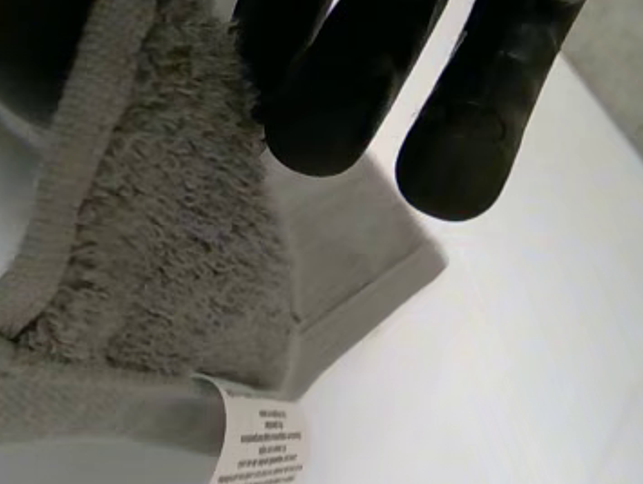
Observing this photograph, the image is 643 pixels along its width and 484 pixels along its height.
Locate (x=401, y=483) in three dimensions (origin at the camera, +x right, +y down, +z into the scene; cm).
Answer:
(3.9, 12.1, 37.1)

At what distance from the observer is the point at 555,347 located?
20.06 inches

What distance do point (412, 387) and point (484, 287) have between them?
0.11m

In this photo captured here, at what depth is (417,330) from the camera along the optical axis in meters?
0.42

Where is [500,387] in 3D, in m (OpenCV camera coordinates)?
(0.106, 0.087, 0.449)

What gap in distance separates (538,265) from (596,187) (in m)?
0.15

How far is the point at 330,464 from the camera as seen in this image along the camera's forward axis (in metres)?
0.35

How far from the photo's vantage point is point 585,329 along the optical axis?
0.54m

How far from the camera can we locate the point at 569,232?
591 millimetres

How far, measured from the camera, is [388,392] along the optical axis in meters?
0.39

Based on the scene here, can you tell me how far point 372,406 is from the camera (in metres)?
0.38

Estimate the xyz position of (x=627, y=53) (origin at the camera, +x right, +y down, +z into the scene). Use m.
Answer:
(0.285, -0.177, 0.705)

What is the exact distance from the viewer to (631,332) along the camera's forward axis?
0.57 metres

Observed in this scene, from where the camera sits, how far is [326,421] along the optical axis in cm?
35.8
